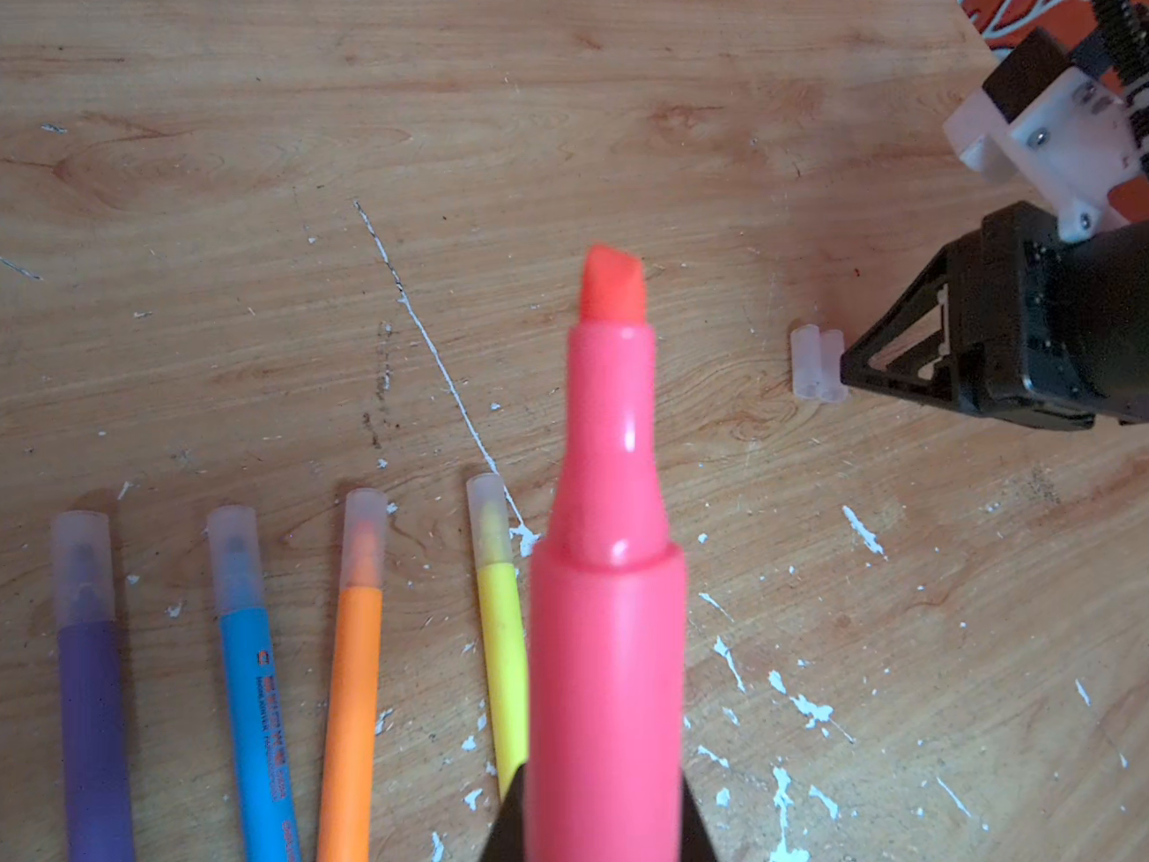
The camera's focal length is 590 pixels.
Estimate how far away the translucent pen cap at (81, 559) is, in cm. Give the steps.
Real size ≈ 3.6 cm
Edges: (78, 510), (85, 622)
Size in pixels = √((85 - 78)² + (622 - 510)²) = 112 px
Distance = focal length · real size / size in pixels = 590 · 3.6 / 112 = 19.0 cm
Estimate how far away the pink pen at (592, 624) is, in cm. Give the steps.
Real size ≈ 1.4 cm
Edges: (531, 623), (684, 627)
Size in pixels = √((684 - 531)² + (627 - 623)²) = 153 px
Distance = focal length · real size / size in pixels = 590 · 1.4 / 153 = 5.4 cm
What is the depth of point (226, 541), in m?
0.21
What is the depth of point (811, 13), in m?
0.46
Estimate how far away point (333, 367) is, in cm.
25.7
